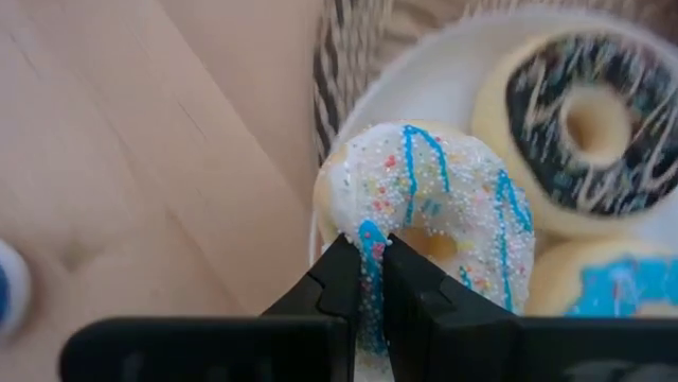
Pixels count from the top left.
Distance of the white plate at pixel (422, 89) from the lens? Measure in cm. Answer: 14 centimeters
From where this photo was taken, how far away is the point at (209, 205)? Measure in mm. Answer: 148 millimeters
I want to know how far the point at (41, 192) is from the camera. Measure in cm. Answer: 14 centimeters
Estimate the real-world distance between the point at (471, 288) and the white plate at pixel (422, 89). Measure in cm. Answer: 8 centimeters
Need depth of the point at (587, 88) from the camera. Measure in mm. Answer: 130 millimeters
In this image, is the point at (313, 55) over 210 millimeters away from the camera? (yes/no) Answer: No
